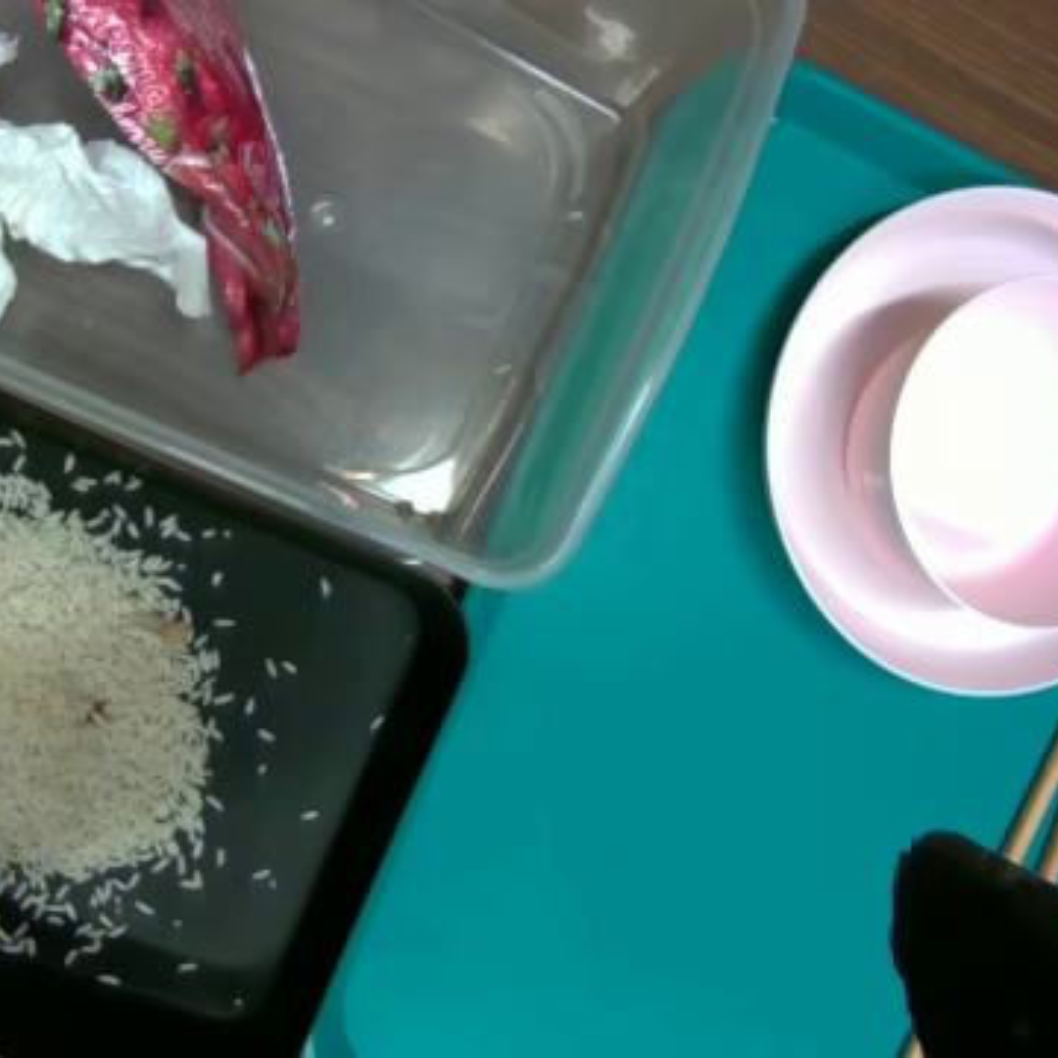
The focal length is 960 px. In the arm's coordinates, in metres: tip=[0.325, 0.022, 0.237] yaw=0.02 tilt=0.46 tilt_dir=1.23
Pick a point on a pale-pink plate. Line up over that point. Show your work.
Pale-pink plate: at (985, 236)
Where the gripper would land: (320, 606)
Gap right in the picture ≈ 0.242 m
Gap up in the picture ≈ 0.138 m
Picture right, in the arm's axes = (cos(yaw), sin(yaw)) = (cos(0.02), sin(0.02)) = (1.000, 0.020)
Picture up, in the arm's axes = (-sin(yaw), cos(yaw)) = (-0.020, 1.000)
Move = gap right × picture right + gap up × picture up = 0.242 × (1.000, 0.020) + 0.138 × (-0.020, 1.000) = (0.239, 0.143) m
Target = tip + move = (0.325, 0.022) + (0.239, 0.143) = (0.564, 0.165) m
Distance to move = √(0.239² + 0.143²) = 0.279 m
Lined up before the move (within 0.02 m)? 0.279 ≥ 0.02, so no
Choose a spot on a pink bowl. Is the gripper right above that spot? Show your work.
Pink bowl: at (1050, 421)
Where the gripper would land: (320, 606)
Gap right in the picture ≈ 0.275 m
Gap up in the picture ≈ 0.072 m
Picture right, in the arm's axes = (cos(yaw), sin(yaw)) = (cos(0.02), sin(0.02)) = (1.000, 0.020)
Picture up, in the arm's axes = (-sin(yaw), cos(yaw)) = (-0.020, 1.000)
Move = gap right × picture right + gap up × picture up = 0.275 × (1.000, 0.020) + 0.072 × (-0.020, 1.000) = (0.274, 0.077) m
Target = tip + move = (0.325, 0.022) + (0.274, 0.077) = (0.599, 0.099) m
Distance to move = √(0.274² + 0.077²) = 0.285 m
Lined up (within 0.02 m)? 0.285 ≥ 0.02, so no
